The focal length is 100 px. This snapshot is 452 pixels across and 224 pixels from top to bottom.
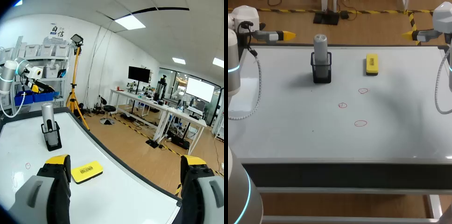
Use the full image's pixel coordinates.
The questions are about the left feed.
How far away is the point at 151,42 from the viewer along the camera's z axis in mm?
2702

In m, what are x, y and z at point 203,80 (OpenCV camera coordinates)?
(4.759, -1.798, 3.325)

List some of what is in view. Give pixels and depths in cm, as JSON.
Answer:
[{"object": "eraser", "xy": [86, 171], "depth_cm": 27.2}]

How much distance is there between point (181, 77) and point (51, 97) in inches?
233.54

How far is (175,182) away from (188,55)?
402.2 centimetres

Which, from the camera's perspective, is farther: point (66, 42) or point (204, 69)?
point (204, 69)

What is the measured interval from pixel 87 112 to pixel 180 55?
4055 millimetres

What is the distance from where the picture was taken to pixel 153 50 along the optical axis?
335.7cm

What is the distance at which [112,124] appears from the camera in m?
2.316

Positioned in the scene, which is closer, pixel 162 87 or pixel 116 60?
pixel 116 60

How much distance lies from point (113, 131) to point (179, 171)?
1489 mm

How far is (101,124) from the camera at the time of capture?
2223mm

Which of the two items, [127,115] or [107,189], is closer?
[107,189]

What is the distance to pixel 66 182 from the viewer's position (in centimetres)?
5.7

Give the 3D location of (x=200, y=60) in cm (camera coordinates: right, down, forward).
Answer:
(332.7, -206.8, 222.0)

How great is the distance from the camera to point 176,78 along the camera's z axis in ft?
14.724

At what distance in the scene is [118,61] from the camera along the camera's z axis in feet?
9.997

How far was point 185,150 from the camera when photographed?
1.554 m
